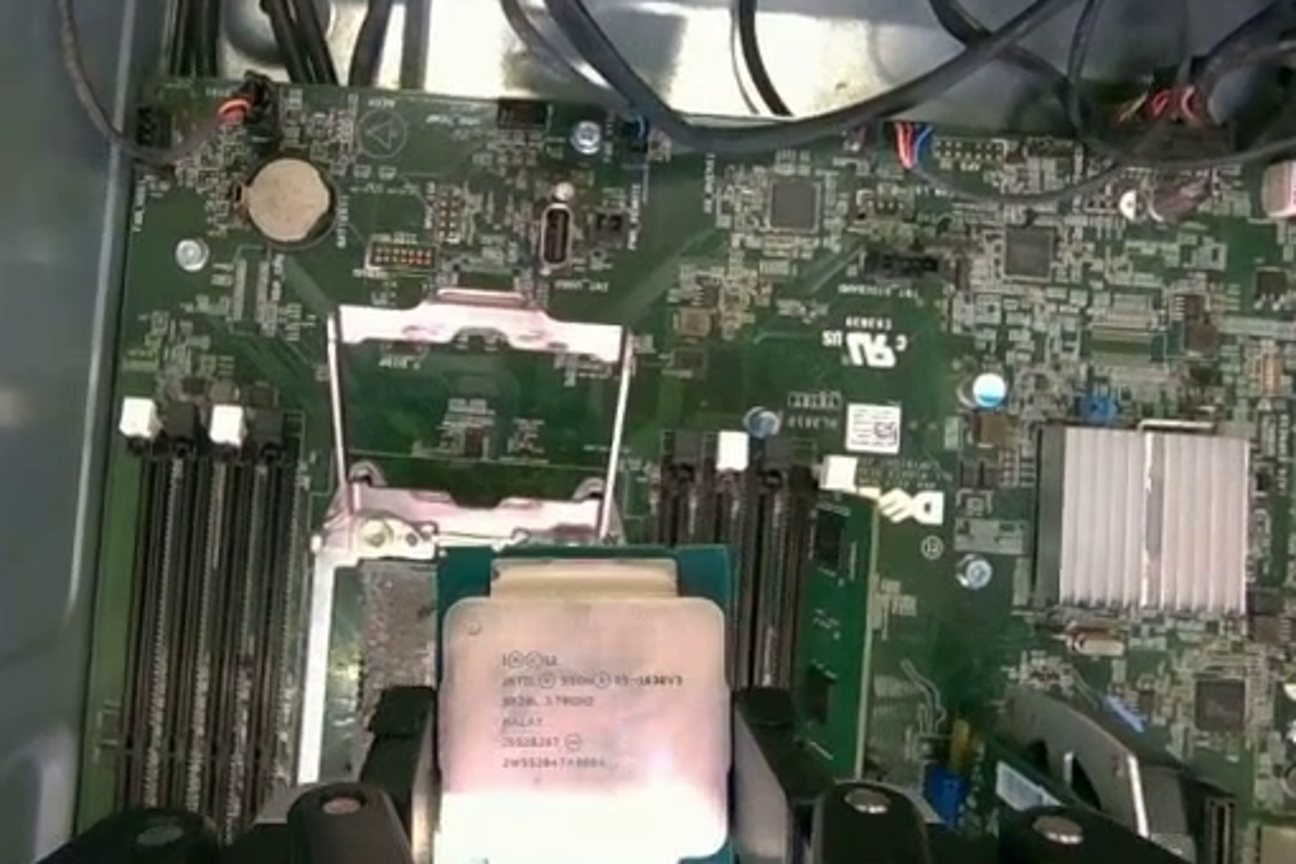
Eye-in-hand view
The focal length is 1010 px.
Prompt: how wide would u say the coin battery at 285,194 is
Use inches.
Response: Maybe 0.9 inches.

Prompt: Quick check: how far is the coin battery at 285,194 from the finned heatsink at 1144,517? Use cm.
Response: approx 21.4 centimeters

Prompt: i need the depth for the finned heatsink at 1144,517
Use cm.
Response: It's about 23.0 centimeters away.

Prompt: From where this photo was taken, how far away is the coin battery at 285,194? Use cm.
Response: Maybe 24.2 centimeters.

